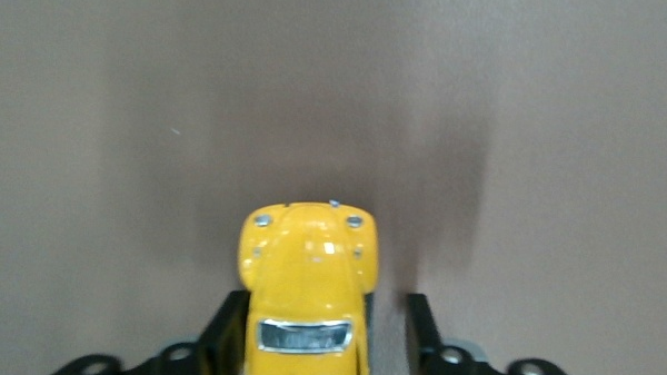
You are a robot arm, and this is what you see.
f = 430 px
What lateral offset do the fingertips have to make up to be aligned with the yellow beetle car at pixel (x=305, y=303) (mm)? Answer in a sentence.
I'd say 5 mm left.
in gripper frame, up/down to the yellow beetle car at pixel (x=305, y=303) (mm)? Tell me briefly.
Estimate: 23 mm up.
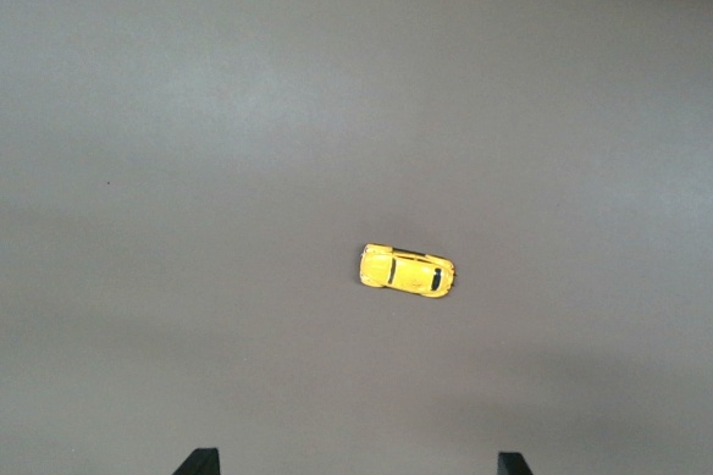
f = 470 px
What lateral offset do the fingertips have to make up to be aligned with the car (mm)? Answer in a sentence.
I'd say 29 mm right.
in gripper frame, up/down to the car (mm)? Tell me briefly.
Estimate: 40 mm up.
